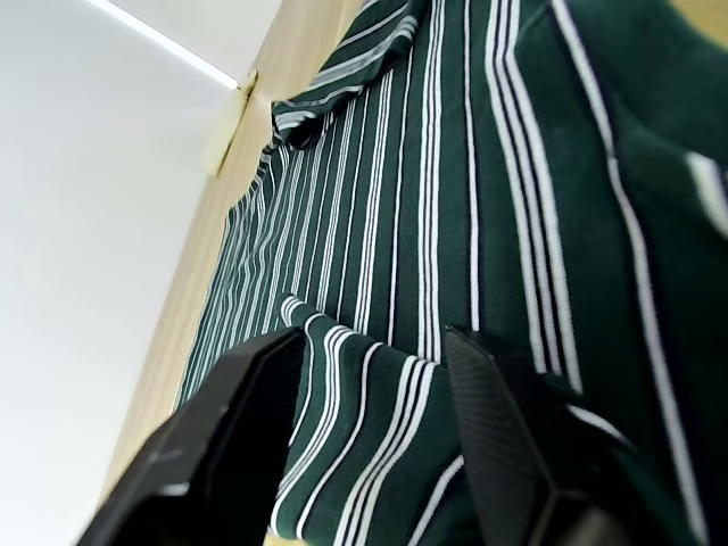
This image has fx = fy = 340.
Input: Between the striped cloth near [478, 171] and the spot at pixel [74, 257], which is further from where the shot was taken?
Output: the spot at pixel [74, 257]
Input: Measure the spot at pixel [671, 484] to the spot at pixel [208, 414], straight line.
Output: Estimated: 9.0 cm.
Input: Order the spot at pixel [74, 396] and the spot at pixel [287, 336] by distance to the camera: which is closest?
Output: The spot at pixel [287, 336] sits closer.
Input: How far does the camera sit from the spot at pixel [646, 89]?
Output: About 9.4 cm.
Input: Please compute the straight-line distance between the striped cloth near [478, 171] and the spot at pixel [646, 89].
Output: Close to 5.4 cm.
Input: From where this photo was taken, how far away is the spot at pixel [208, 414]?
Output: About 6.0 cm.
